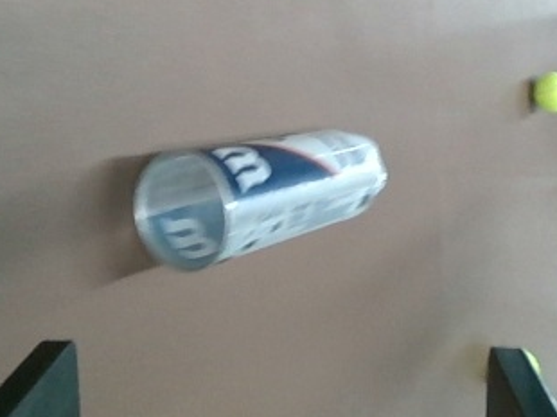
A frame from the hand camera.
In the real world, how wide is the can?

about 7.0 cm

